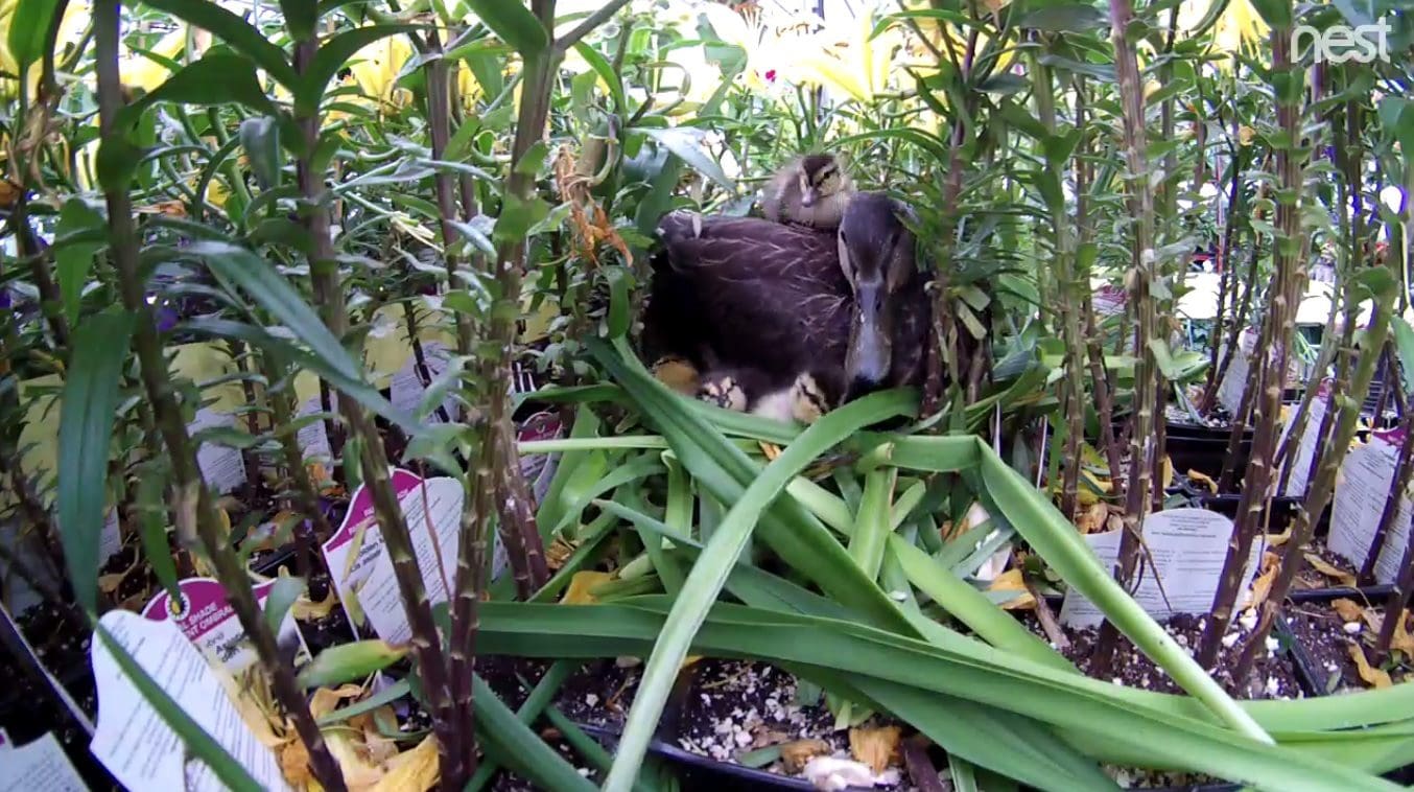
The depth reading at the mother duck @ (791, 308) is 82.8 cm.
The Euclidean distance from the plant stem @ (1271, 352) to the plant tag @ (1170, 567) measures 13.9 cm.
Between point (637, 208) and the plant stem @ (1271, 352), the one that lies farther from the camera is point (637, 208).
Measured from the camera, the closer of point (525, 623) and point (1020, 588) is point (525, 623).
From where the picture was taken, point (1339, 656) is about 64.8 cm away.
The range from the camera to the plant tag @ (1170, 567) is 63.3 cm.
